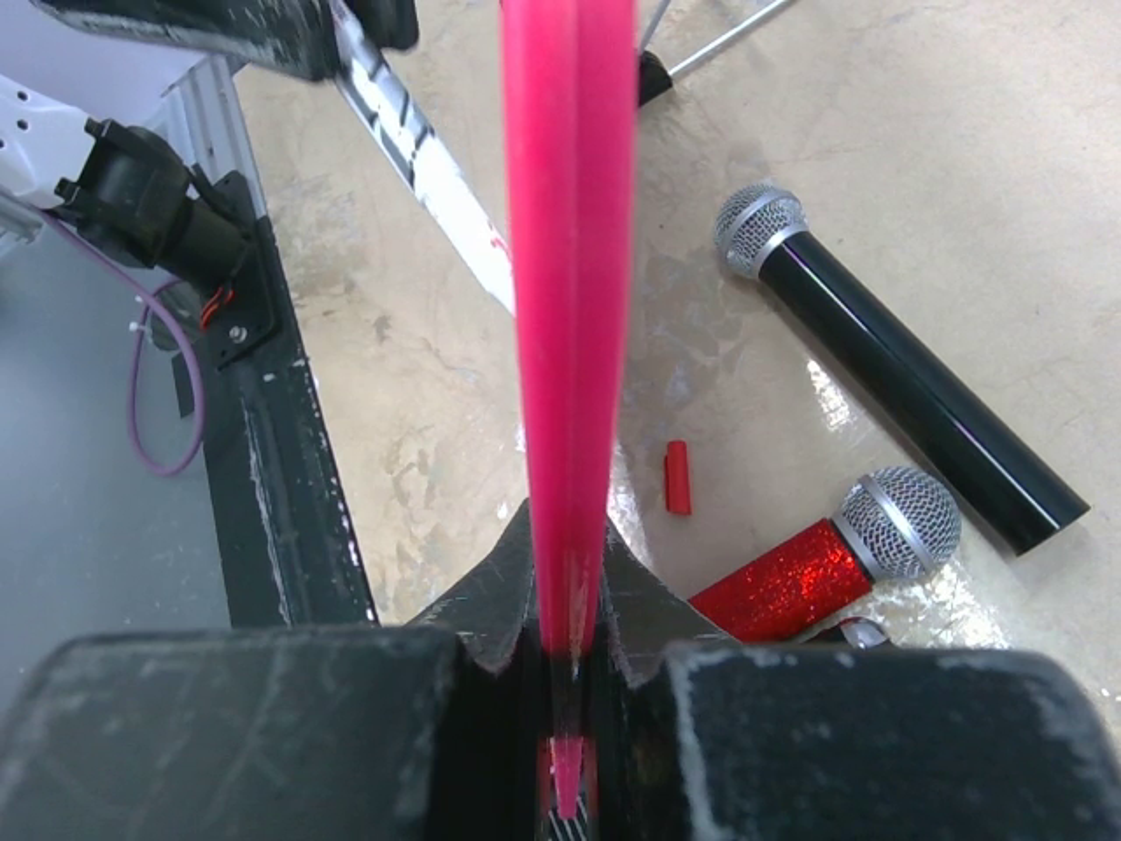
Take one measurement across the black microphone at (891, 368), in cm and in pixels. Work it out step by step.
Real size ≈ 22.1 cm
Opposite edges: (730, 199), (1050, 535)
Size in the image = √((1050 − 730)² + (535 − 199)²) = 464 px
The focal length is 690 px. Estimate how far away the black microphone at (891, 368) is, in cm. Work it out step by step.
Depth = focal length × real size / size in the image = 690 × 22.1 / 464 = 32.9 cm
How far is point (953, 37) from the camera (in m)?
0.40
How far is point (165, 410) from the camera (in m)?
0.58
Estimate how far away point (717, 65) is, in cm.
45.9
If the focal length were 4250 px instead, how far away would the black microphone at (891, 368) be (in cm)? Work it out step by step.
Depth = focal length × real size / size in the image = 4250 × 22.1 / 464 = 202.4 cm
